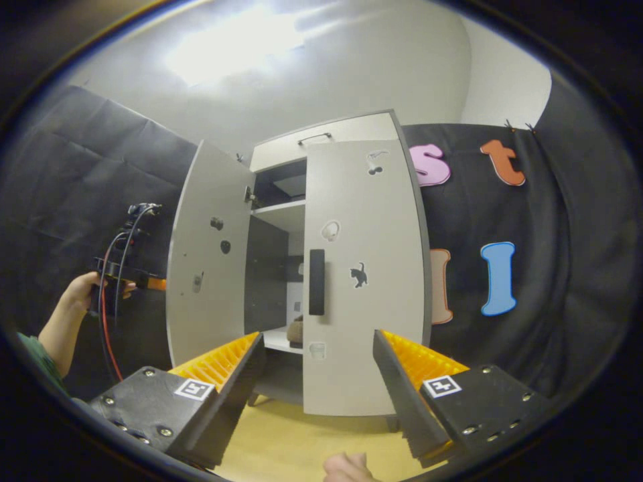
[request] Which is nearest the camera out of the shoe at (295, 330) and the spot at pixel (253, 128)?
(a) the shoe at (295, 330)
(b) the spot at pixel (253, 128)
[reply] (a) the shoe at (295, 330)
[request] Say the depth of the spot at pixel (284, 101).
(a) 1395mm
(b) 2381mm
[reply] (a) 1395mm
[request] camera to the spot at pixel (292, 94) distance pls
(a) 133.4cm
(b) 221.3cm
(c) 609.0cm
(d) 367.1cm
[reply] (a) 133.4cm
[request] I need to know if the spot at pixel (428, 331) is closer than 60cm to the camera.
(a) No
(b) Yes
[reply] (b) Yes
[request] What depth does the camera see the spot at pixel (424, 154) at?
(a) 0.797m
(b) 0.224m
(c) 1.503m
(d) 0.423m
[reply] (a) 0.797m
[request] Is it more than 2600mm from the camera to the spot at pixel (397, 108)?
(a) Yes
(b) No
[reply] (b) No
